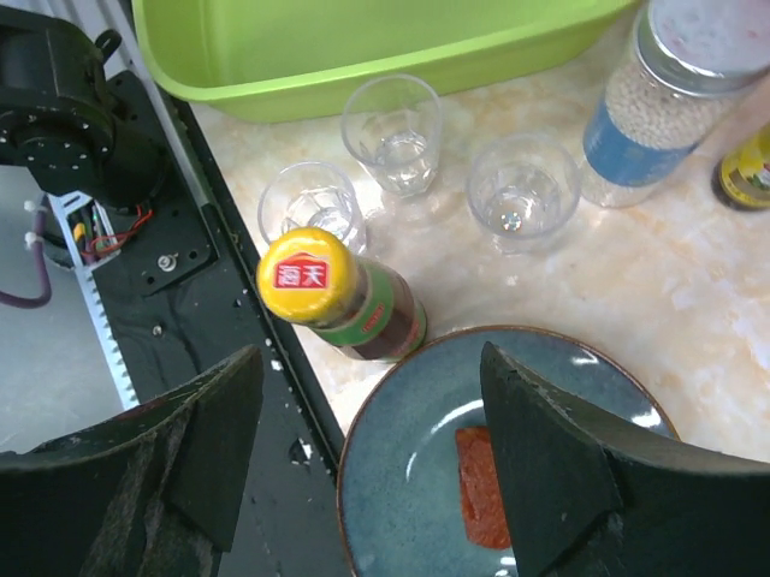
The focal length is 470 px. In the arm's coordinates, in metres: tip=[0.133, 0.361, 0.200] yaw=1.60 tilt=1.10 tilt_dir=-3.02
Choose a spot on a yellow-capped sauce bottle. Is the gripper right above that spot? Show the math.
Yellow-capped sauce bottle: at (356, 303)
Going straight down, the gripper lands at: (420, 377)
Gap right in the picture ~ -0.009 m
Gap up in the picture ~ 0.020 m
Picture right, in the arm's axes = (cos(yaw), sin(yaw)) = (cos(1.60), sin(1.60)) = (-0.029, 1.000)
Picture up, in the arm's axes = (-sin(yaw), cos(yaw)) = (-1.000, -0.029)
Move = gap right * picture right + gap up * picture up = -0.009 * (-0.029, 1.000) + 0.020 * (-1.000, -0.029) = (-0.020, -0.010) m
Goal = tip + move = (0.133, 0.361) + (-0.020, -0.010) = (0.113, 0.351) m
Length of the move = sqrt((-0.020)**2 + (-0.010)**2) = 0.022 m
Lined up (within 0.02 m)? 0.022 >= 0.02, so no
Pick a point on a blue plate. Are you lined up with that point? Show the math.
Blue plate: at (402, 525)
Going straight down, the gripper lands at: (420, 377)
Gap right in the picture ~ -0.015 m
Gap up in the picture ~ -0.095 m
Picture right, in the arm's axes = (cos(yaw), sin(yaw)) = (cos(1.60), sin(1.60)) = (-0.029, 1.000)
Picture up, in the arm's axes = (-sin(yaw), cos(yaw)) = (-1.000, -0.029)
Move = gap right * picture right + gap up * picture up = -0.015 * (-0.029, 1.000) + (-0.095) * (-1.000, -0.029) = (0.095, -0.012) m
Goal = tip + move = (0.133, 0.361) + (0.095, -0.012) = (0.228, 0.349) m
Length of the move = sqrt(0.095**2 + (-0.012)**2) = 0.096 m
Lined up (within 0.02 m)? 0.096 >= 0.02, so no
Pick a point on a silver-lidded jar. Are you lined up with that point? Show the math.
Silver-lidded jar: at (696, 54)
Going straight down, the gripper lands at: (420, 377)
Gap right in the picture ~ 0.123 m
Gap up in the picture ~ 0.118 m
Picture right, in the arm's axes = (cos(yaw), sin(yaw)) = (cos(1.60), sin(1.60)) = (-0.029, 1.000)
Picture up, in the arm's axes = (-sin(yaw), cos(yaw)) = (-1.000, -0.029)
Move = gap right * picture right + gap up * picture up = 0.123 * (-0.029, 1.000) + 0.118 * (-1.000, -0.029) = (-0.122, 0.120) m
Goal = tip + move = (0.133, 0.361) + (-0.122, 0.120) = (0.011, 0.481) m
Length of the move = sqrt((-0.122)**2 + 0.120**2) = 0.171 m
Lined up (within 0.02 m)? 0.171 >= 0.02, so no
